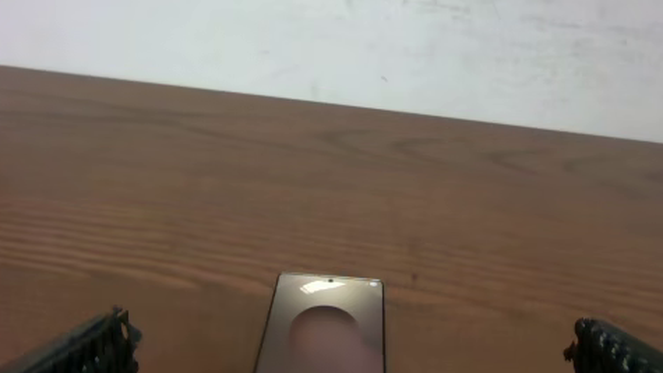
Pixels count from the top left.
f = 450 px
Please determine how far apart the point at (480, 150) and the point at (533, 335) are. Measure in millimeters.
273 millimetres
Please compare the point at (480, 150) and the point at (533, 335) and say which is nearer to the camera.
The point at (533, 335)
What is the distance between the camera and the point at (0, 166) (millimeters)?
424 millimetres
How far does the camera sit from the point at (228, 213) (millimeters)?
395 millimetres
